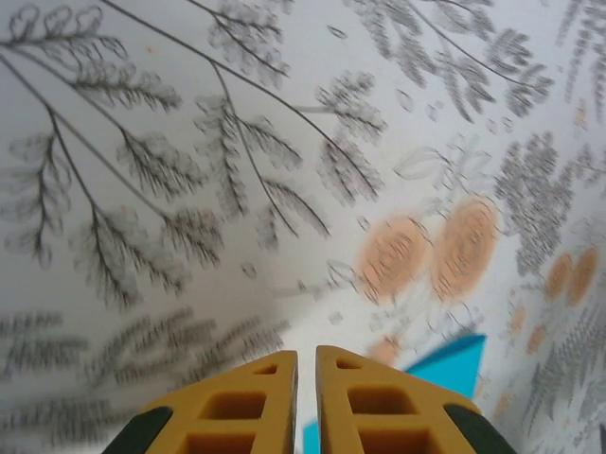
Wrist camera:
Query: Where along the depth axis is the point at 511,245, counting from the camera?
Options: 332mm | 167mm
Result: 167mm
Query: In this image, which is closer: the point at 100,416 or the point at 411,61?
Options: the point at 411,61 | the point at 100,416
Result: the point at 100,416
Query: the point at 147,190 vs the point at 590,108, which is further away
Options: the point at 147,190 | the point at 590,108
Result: the point at 590,108
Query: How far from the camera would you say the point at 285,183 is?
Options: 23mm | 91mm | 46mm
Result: 91mm
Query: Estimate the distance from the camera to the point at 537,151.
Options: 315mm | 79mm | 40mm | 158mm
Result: 158mm
